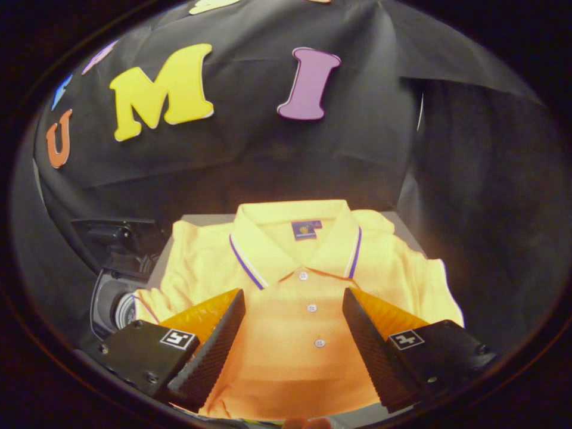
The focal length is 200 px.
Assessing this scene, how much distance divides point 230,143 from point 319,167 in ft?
1.007

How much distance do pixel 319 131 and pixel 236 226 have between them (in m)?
0.480

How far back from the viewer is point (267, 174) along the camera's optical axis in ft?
2.109

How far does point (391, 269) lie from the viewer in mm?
197

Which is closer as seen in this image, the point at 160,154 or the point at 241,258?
the point at 241,258

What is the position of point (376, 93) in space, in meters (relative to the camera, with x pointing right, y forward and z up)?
(0.275, 0.452, 0.447)

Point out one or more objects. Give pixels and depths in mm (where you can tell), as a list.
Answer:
- folded yellow polo shirt (298, 286): 198 mm
- washing machine (116, 280)

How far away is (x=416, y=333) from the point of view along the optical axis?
60mm

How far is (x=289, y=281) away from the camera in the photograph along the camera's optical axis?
20.3 cm

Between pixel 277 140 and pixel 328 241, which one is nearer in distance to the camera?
pixel 328 241

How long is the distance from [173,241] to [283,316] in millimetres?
200

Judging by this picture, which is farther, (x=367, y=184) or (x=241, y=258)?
(x=367, y=184)

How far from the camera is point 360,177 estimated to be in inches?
25.28

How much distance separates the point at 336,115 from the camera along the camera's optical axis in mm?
528

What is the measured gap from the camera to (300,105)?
493mm

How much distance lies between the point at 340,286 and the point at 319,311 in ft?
0.135

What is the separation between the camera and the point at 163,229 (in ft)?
1.109

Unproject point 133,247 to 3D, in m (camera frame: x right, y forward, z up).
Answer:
(-0.357, 0.346, -0.082)
